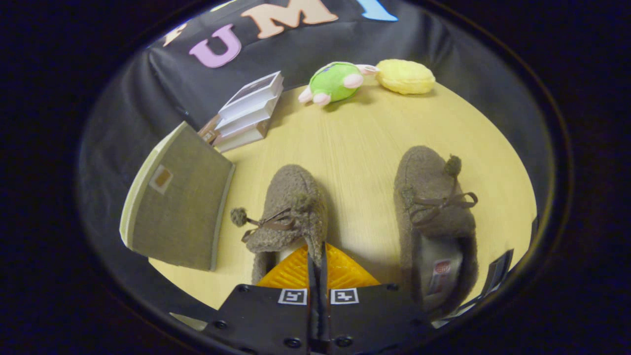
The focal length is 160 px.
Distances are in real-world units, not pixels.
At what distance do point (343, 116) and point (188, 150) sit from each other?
0.329 metres

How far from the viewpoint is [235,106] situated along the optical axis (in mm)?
333

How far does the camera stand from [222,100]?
68.5cm

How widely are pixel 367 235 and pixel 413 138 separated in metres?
0.209

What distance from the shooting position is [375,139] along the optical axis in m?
0.271

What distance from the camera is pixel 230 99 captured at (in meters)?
0.394

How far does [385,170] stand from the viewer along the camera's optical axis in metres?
0.234

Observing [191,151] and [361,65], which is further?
[361,65]

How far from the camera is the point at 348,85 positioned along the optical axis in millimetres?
289

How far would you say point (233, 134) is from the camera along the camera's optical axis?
1.166 ft

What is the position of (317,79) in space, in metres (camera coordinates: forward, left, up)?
(0.314, 0.006, 0.291)

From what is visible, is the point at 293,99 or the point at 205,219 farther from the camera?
the point at 293,99

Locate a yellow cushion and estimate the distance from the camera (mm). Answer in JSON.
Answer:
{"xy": [405, 76], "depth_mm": 268}

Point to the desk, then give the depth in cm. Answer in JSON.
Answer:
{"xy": [355, 133], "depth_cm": 29.5}

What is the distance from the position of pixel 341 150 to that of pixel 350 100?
0.668 ft

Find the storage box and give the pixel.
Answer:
(180, 202)

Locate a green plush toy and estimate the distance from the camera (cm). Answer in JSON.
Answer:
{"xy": [335, 81], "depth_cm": 29.8}

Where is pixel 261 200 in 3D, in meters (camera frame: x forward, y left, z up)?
(0.271, 0.103, -0.035)

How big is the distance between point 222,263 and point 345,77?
496mm

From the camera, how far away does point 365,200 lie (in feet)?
0.724

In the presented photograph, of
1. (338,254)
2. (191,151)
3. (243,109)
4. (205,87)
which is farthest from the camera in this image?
(205,87)
